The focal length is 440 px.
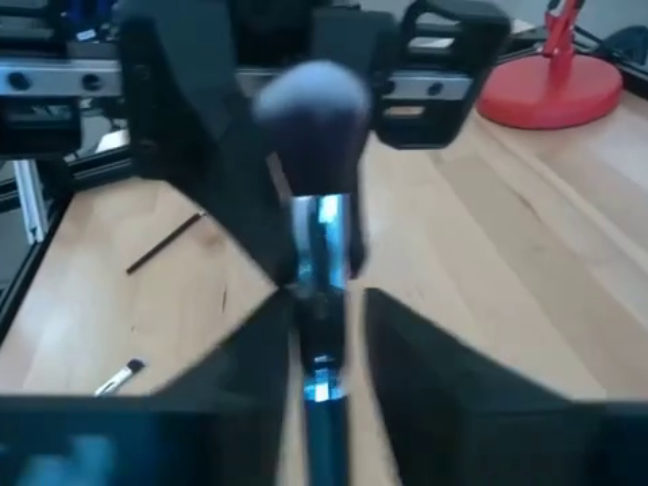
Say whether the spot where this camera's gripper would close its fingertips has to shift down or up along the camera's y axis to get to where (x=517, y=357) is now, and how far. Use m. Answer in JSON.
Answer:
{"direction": "down", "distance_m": 0.063}

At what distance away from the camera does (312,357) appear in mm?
105

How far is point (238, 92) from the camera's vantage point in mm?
123

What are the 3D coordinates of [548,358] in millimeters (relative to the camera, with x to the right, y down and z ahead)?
(158, 82, 326)

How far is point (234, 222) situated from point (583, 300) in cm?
32.9

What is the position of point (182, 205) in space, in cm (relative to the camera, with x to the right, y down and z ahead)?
(-19.4, -5.1, 58.7)

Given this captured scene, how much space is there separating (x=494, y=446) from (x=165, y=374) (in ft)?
1.18

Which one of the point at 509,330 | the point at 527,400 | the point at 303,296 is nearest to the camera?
the point at 527,400

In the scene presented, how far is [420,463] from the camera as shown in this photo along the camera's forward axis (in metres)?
0.08

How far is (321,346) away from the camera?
0.345 ft

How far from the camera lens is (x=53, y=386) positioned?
374 millimetres

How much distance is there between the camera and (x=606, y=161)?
1.646 ft

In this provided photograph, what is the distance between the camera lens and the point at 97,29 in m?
0.12

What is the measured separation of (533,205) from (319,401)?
0.42m

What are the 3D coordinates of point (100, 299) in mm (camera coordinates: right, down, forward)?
(-247, 62, 462)

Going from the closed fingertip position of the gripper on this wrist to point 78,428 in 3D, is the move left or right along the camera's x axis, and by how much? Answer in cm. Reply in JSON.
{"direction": "left", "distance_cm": 1.9}

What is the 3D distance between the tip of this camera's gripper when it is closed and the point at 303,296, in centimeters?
0.8

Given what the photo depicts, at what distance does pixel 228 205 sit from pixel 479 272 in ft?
1.05

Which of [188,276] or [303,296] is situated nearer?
[303,296]

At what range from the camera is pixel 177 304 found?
1.422 ft

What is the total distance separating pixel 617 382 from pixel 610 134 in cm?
35.2

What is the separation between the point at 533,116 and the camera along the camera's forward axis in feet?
1.87

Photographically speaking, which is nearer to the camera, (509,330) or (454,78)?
(454,78)

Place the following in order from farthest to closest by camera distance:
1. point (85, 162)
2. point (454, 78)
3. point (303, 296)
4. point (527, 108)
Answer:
point (85, 162) → point (527, 108) → point (454, 78) → point (303, 296)

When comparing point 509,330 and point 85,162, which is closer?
point 509,330

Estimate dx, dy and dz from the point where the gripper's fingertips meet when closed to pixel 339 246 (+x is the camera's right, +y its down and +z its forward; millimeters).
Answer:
(4, -18, 3)

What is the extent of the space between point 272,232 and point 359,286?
1.000 feet
